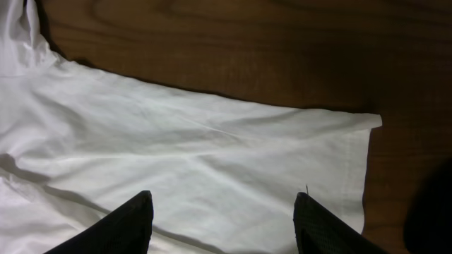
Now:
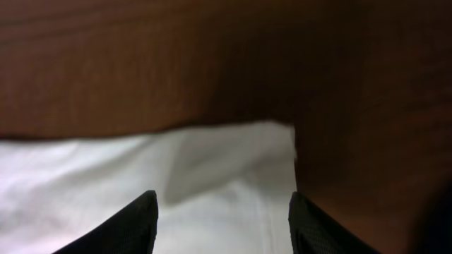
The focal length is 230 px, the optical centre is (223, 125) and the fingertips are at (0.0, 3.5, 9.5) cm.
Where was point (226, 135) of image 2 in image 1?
[339, 116]
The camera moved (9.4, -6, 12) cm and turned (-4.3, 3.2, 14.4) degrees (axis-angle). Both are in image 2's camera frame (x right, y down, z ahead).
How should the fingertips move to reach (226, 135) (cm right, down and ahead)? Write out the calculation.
Same point in image 1: (339, 116)
Lens distortion: small
Corrected for the turn = (339, 116) rotated by (4.3, -3.2, -14.4) degrees = (317, 73)
Parallax in x = 317 - 226 = 91 px
Pixels from centre = 317 - 223 = 94 px
Depth = (focal length × move right - pixels from centre × move ahead) / parallax = (230 × 9.4 - 94 × 12) / 91 = (2162 - 1128) / 91 = 1034 / 91 = 11.4 cm
Right of the camera = (x - centre x) × depth / focal length = (226 - 223) × 11.4 / 230 = 0.1 cm
Down from the camera = (y - centre y) × depth / focal length = (135 - 125) × 11.4 / 230 = 0.5 cm
From the fingertips = (right, down, depth) - fingertips = (0.1, 0.5, 11.4) - (0.0, 3.5, 9.5) = (0.1, -3.0, 1.9) cm
Between the fingers? no
